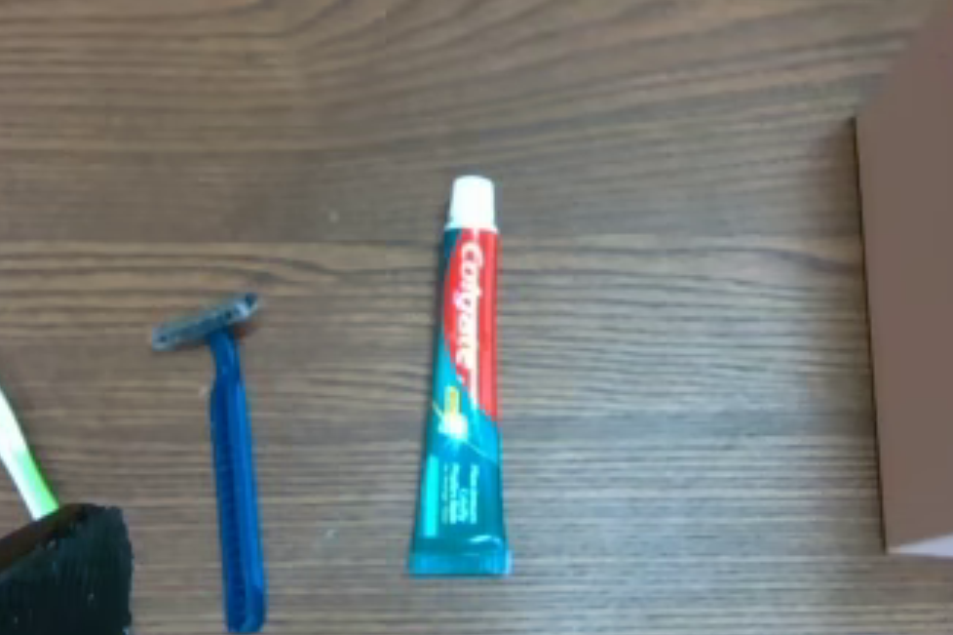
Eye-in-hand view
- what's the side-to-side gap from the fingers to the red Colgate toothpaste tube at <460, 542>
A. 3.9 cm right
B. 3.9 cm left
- B. 3.9 cm left
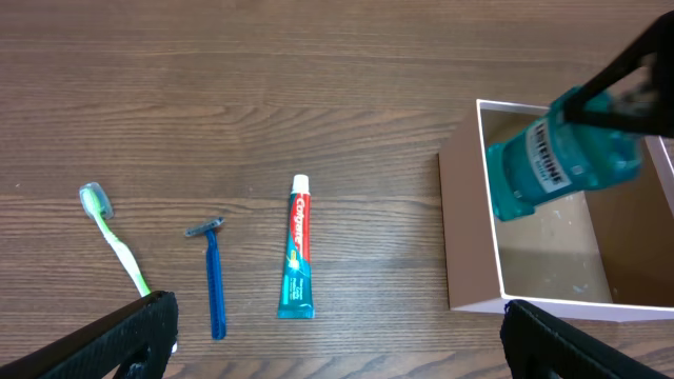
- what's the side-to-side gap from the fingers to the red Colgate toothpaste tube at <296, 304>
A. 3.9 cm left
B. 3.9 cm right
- A. 3.9 cm left
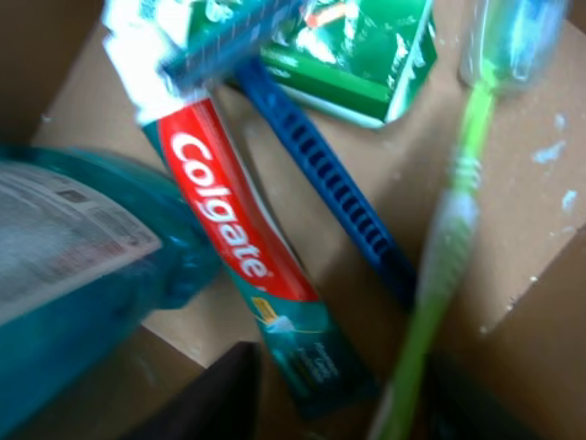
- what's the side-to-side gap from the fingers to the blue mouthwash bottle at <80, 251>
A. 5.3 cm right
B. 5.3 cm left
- B. 5.3 cm left
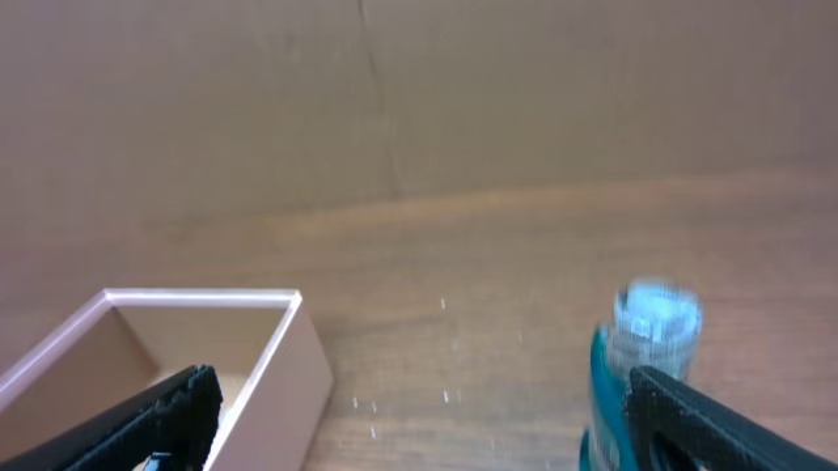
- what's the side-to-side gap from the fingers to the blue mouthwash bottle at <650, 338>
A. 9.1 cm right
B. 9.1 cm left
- A. 9.1 cm right
